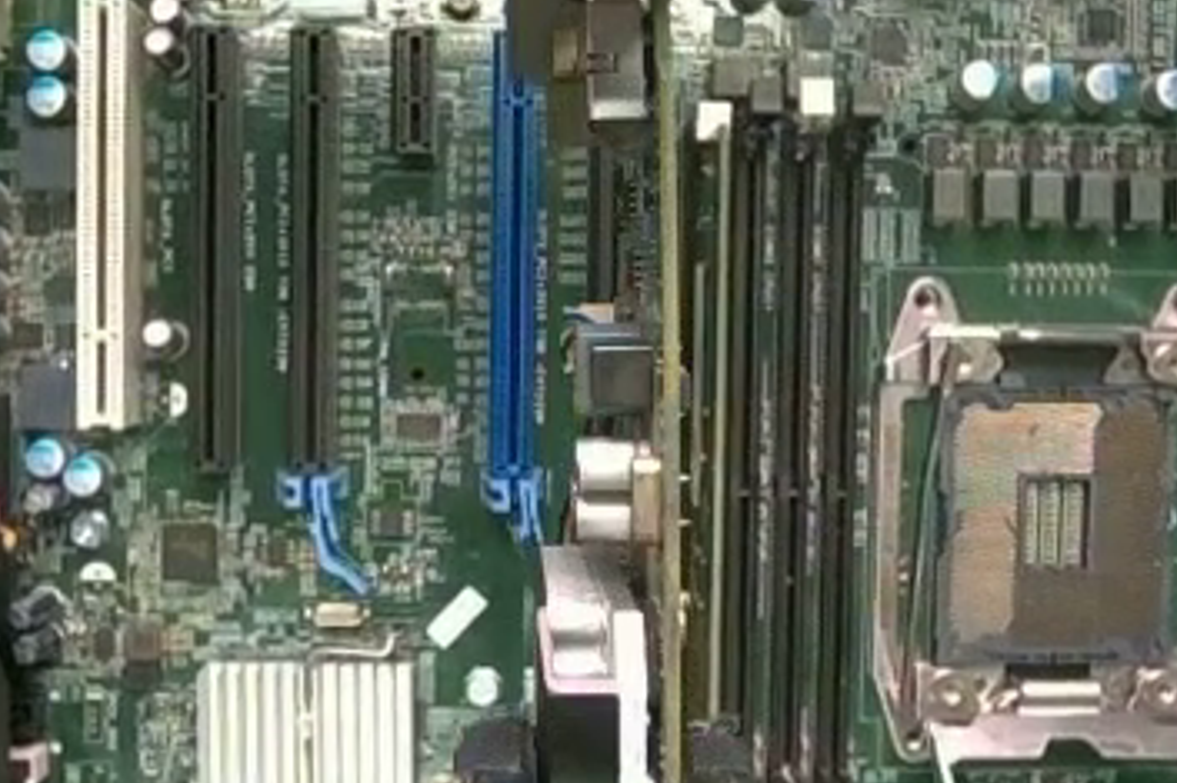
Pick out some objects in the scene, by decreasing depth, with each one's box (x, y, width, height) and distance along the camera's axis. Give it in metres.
- black memory slot: [710, 127, 54, 603]; 0.275 m
- black memory slot: [680, 137, 47, 579]; 0.271 m
- blue pcie slot: [483, 33, 60, 507]; 0.266 m
- black memory slot: [390, 27, 50, 136]; 0.265 m
- black memory slot: [287, 30, 53, 440]; 0.264 m
- black memory slot: [193, 30, 50, 440]; 0.263 m

